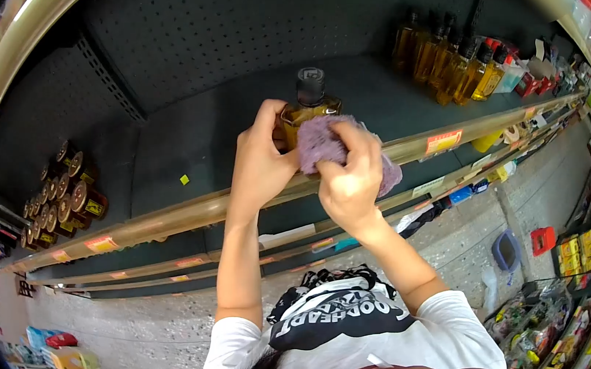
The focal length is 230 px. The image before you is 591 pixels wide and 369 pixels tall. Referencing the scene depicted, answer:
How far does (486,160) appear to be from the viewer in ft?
2.02

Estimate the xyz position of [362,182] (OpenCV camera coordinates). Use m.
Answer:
(0.069, -0.002, 0.225)

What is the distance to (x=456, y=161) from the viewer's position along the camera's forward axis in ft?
2.23

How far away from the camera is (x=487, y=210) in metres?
1.39

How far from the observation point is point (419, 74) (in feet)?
1.25

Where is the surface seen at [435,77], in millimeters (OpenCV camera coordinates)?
(290, -220, 360)

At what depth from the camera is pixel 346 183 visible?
225mm

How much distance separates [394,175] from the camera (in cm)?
28.2

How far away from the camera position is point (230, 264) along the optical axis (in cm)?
28.8

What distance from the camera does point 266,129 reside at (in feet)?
0.78

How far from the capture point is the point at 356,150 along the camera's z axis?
0.697ft

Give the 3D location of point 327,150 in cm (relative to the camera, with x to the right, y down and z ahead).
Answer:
(3.0, -3.2, 21.5)
